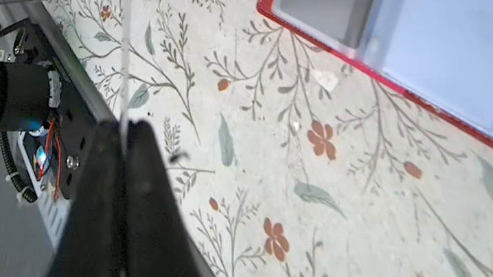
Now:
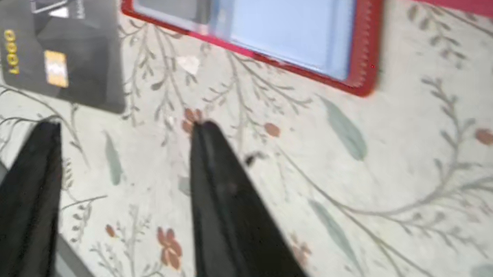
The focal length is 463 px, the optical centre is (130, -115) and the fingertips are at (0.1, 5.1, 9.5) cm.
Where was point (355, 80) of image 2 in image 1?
out of view
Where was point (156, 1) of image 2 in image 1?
[299, 10]
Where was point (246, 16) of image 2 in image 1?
[404, 53]
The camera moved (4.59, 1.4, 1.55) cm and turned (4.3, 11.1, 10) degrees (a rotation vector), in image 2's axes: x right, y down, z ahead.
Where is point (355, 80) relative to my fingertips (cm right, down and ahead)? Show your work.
Same point in image 1: out of view, so can't triangulate
Depth ≈ 19.4 cm
Right of the camera ≈ 9.5 cm
Down from the camera ≈ 7.6 cm
Offset = (right, down, depth) - fingertips = (9.5, 7.6, 19.4) - (0.1, 5.1, 9.5) = (9.4, 2.5, 9.9) cm
If I closed now, would that point be between the fingertips? no
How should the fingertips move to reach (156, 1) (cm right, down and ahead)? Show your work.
Same point in image 1: (299, 10)
Lens distortion: small
With the camera's turn undone = (299, 10) rotated by (-4.3, -11.1, -10) degrees = (227, 17)
Shift in x = 227 - 156 = 71 px
Pixels from centre = 227 - 130 = 97 px
Depth = (focal length · move right - pixels from centre · move ahead) / shift = (463 · 4.59 - 97 · 1.55) / 71 = (2125.17 - 150.35) / 71 = 1974.82 / 71 = 27.8 cm
Right of the camera ≈ 1.6 cm
Down from the camera ≈ 6.5 cm
Offset = (right, down, depth) - fingertips = (1.6, 6.5, 27.8) - (0.1, 5.1, 9.5) = (1.5, 1.4, 18.3) cm
If I closed now, would that point be between the fingertips? no
